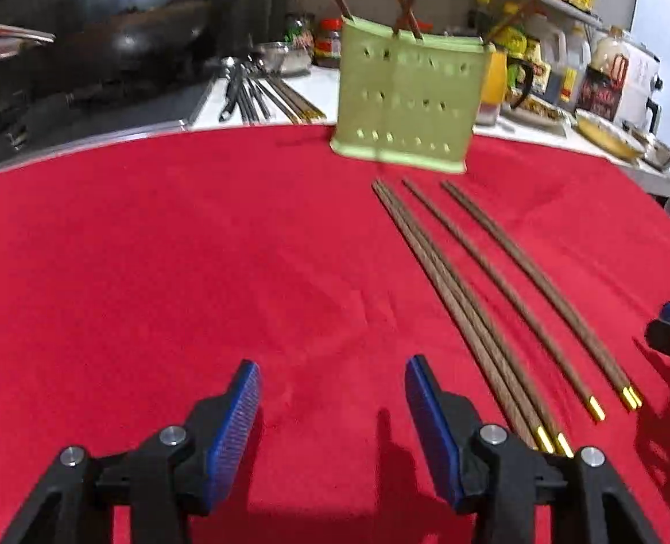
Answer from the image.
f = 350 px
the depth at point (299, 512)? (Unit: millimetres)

119 mm

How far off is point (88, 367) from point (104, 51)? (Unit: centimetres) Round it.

45 cm

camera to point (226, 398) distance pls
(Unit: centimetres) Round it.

9 cm

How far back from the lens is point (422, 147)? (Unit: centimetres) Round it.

32 cm

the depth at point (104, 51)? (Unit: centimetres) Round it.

34 cm

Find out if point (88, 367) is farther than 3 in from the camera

yep

